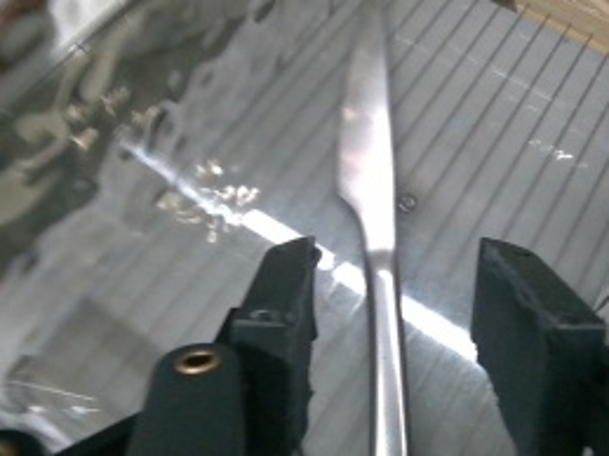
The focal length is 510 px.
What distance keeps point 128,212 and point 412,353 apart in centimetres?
11.2

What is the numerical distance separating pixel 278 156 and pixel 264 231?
0.101ft

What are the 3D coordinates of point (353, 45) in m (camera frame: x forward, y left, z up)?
(0.215, -0.021, 0.076)

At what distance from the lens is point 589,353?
0.215 feet

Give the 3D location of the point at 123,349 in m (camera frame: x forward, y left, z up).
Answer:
(0.171, 0.059, -0.040)

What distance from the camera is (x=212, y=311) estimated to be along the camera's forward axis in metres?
0.17

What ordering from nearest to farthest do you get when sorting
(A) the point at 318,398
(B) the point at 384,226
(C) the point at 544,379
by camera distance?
(C) the point at 544,379 < (A) the point at 318,398 < (B) the point at 384,226

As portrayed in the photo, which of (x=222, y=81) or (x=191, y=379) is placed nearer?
(x=191, y=379)

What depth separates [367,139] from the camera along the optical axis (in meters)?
0.20

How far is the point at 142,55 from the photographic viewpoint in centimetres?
18.1

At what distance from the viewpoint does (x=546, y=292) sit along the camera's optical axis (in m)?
0.07

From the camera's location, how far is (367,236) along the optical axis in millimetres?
180

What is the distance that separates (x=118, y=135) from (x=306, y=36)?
0.284 feet

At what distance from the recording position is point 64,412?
0.17 m

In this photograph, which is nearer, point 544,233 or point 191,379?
point 191,379

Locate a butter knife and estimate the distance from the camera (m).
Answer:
[372,193], 0.186 m

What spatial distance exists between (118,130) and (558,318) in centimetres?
16.7

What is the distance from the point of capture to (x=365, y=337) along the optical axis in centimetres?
16.8
